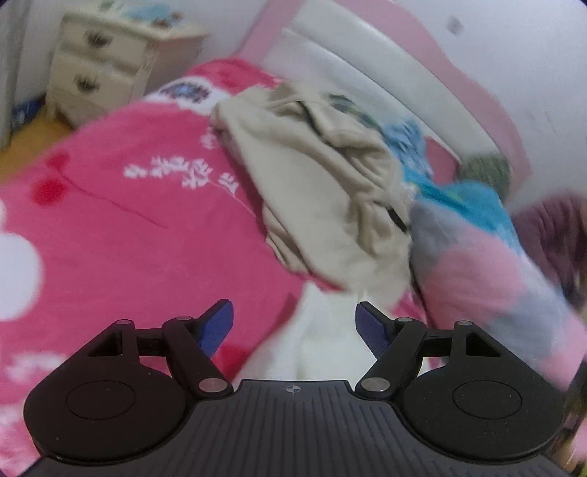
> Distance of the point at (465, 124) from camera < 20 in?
No
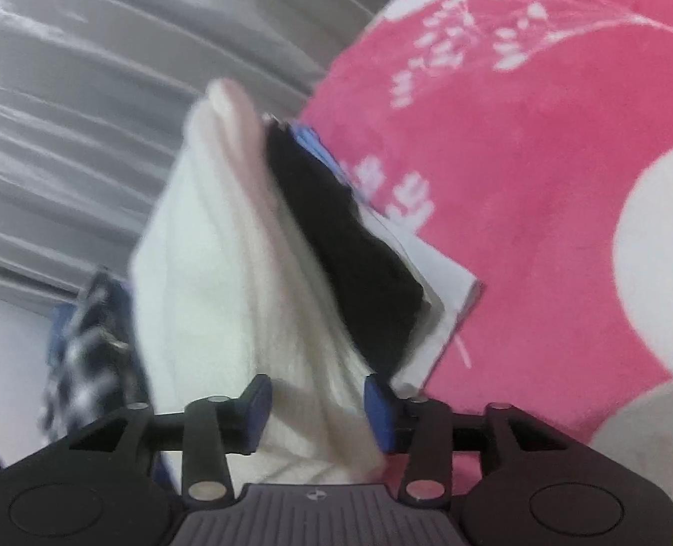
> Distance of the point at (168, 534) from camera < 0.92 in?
No
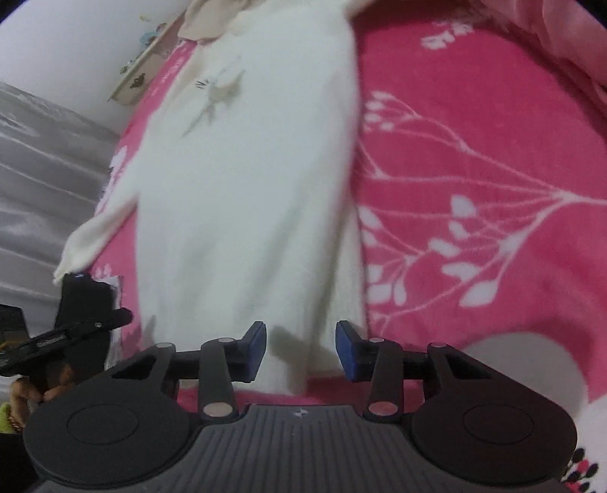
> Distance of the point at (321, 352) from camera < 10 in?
Yes
